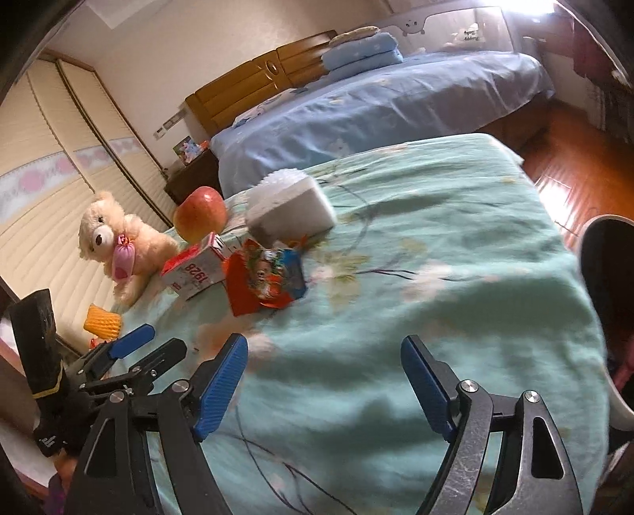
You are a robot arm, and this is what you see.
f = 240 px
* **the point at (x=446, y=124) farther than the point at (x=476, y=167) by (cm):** 31.9
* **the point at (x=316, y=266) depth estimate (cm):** 20.9
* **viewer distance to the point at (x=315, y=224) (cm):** 22.4
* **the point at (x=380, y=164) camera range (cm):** 27.1
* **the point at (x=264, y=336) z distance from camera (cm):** 18.1
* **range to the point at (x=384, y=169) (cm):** 25.9
